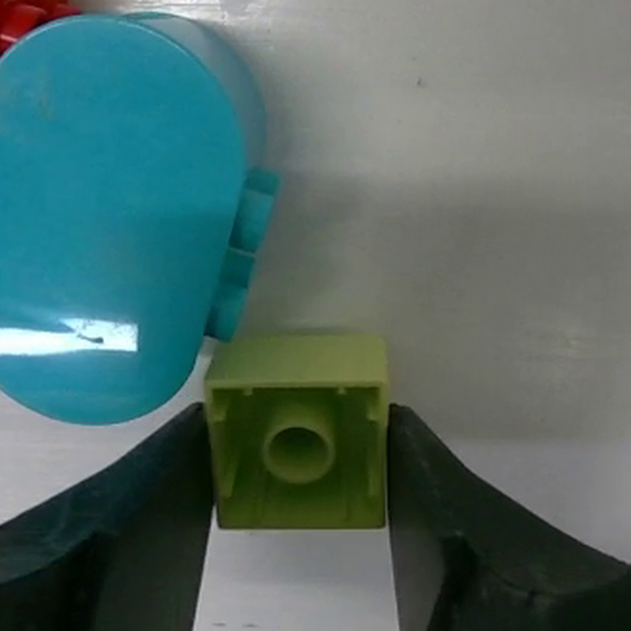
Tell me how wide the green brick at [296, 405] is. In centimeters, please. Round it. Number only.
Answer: 3
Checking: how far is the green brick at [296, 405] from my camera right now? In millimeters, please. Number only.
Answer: 130
